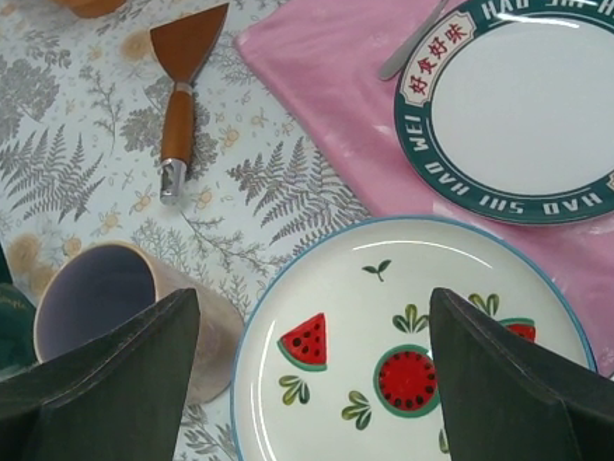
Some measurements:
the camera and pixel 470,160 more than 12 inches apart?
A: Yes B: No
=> A
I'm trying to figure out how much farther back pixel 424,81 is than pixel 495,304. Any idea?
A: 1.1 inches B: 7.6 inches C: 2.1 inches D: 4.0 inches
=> D
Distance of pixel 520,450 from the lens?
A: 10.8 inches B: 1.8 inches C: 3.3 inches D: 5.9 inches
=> C
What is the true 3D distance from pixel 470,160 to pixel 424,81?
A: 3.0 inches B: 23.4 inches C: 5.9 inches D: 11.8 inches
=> A
